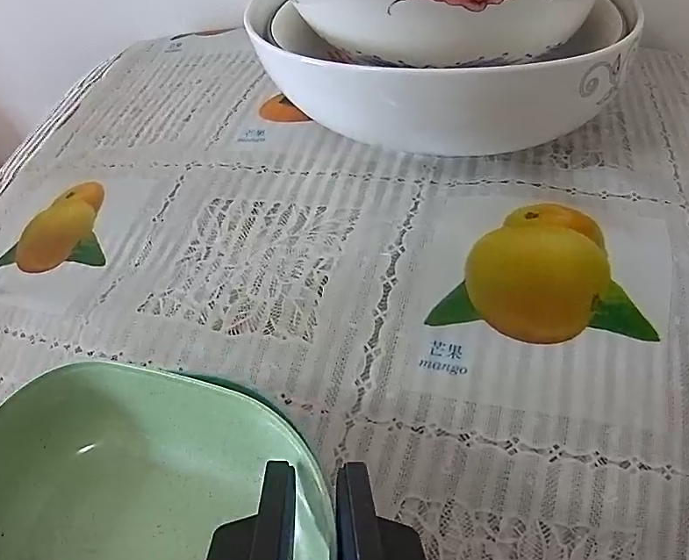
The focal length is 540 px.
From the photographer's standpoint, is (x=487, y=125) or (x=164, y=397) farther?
(x=487, y=125)

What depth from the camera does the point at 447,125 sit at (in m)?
0.206

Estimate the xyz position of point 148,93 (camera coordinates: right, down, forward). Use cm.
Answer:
(-13.6, -13.6, 35.2)

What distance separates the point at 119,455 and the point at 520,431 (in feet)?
0.433

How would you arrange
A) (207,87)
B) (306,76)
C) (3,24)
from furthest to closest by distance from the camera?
(3,24) → (207,87) → (306,76)

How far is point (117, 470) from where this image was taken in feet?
0.517

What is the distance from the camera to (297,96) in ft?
0.747

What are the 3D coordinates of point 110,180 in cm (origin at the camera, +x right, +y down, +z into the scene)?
(-13.3, -6.0, 28.8)

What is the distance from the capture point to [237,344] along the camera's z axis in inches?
7.90

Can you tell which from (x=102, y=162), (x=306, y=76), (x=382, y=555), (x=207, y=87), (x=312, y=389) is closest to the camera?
(x=382, y=555)

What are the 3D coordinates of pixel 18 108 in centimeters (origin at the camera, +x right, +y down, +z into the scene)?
(-35.8, -20.4, 50.7)

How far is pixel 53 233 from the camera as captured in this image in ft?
0.885

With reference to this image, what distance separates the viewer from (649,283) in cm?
18.8

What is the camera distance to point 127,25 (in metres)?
0.411

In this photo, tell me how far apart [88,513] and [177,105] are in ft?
0.864

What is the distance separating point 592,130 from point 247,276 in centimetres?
18.9

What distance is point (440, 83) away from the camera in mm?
183

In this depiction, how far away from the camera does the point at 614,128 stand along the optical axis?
25.2 cm

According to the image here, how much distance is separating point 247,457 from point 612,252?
15.6 centimetres

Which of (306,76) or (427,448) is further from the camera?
(306,76)

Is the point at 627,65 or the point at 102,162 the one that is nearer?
the point at 627,65

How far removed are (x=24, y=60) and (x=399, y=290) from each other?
0.490m

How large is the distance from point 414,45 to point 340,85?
0.111 feet
